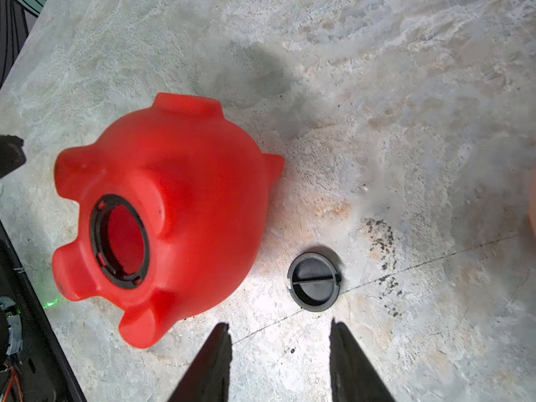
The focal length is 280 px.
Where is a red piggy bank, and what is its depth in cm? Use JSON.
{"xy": [169, 184], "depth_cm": 11.8}
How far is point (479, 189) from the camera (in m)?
0.160
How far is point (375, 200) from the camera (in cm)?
18.0
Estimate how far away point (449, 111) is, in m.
0.170
